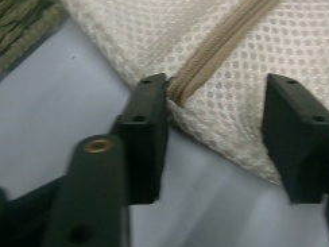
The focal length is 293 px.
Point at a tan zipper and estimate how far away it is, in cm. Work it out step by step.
Location: (236, 25)
Opposite edges: (236, 8), (254, 26)
Apparent size = √((254 − 236)² + (26 − 8)²) = 25 px
Physical size ≈ 1.0 cm
Distance = focal length × physical size ÷ apparent size = 293 × 1.0 ÷ 25 = 11.7 cm
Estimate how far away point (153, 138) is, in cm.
7.0
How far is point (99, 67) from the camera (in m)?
0.12
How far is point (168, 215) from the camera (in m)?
0.10
